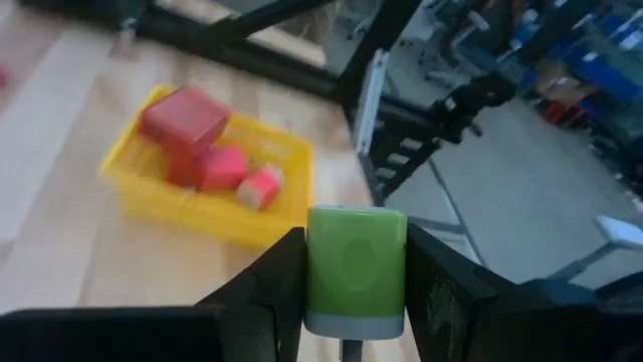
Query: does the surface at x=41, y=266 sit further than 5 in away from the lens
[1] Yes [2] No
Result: 1
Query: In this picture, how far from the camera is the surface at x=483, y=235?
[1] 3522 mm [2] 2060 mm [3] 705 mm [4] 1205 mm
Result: 2
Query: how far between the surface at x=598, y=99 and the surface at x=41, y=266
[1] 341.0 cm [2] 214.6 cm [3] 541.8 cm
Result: 3
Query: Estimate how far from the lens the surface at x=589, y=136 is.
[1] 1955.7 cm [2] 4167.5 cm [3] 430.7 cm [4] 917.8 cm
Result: 3
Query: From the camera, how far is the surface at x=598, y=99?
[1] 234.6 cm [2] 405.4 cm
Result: 2
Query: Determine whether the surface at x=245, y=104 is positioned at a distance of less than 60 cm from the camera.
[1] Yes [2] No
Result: 1
